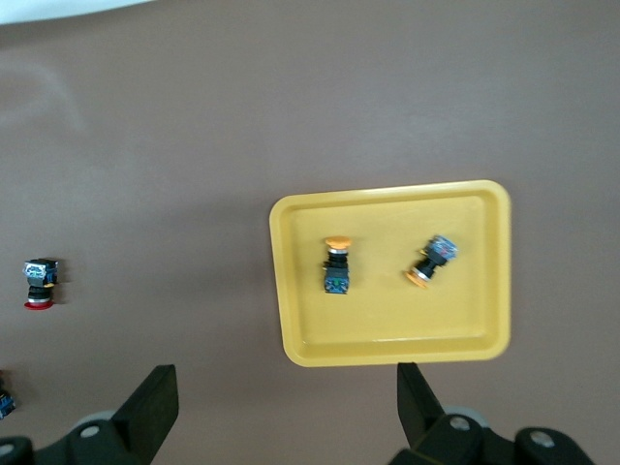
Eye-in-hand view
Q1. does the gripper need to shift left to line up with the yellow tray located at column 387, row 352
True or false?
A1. false

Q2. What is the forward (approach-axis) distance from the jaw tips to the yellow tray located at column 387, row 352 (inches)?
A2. 15.2in

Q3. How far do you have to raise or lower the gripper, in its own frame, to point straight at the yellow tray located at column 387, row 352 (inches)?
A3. 6.5in down

